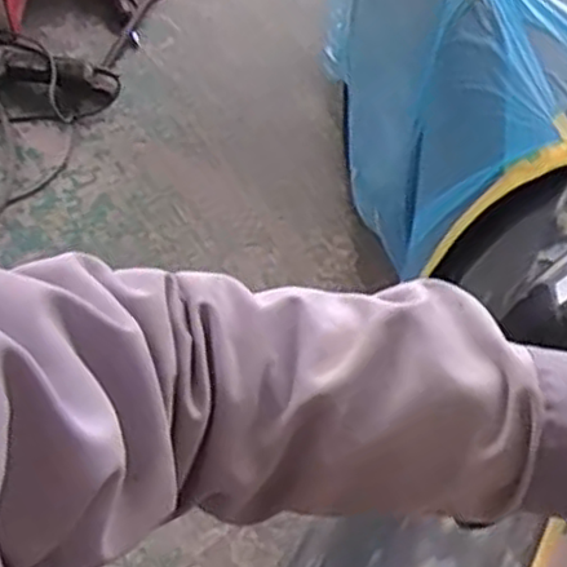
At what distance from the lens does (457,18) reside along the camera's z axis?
1008 millimetres

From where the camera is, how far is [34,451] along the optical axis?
271mm

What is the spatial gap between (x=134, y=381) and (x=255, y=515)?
0.11 meters

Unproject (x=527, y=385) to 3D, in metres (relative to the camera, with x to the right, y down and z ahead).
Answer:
(0.106, 0.044, 0.364)

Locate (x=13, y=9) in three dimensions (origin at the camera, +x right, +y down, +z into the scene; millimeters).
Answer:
(-543, -549, 1605)

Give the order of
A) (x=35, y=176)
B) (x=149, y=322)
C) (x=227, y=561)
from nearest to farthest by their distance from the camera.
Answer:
(x=149, y=322), (x=227, y=561), (x=35, y=176)

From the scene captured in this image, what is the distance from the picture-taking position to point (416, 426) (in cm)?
36.3

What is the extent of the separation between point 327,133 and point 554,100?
874 mm

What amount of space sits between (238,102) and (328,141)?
206mm

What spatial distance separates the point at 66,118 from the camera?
1680 mm

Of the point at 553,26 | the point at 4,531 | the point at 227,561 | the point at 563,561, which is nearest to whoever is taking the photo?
the point at 4,531

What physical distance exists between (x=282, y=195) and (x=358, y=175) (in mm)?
186

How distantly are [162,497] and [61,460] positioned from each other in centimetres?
6.8

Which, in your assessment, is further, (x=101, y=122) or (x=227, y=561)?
(x=101, y=122)

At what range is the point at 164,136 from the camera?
1706 millimetres

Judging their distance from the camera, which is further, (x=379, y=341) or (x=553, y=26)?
(x=553, y=26)

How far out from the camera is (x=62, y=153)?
166.0cm

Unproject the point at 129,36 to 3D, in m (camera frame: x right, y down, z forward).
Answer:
(-0.332, -0.532, 1.732)

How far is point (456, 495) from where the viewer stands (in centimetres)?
38.1

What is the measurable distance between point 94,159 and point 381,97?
619 millimetres

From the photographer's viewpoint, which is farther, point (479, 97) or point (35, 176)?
point (35, 176)

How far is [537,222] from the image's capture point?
0.86 meters

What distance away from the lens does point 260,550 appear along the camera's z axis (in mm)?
1455
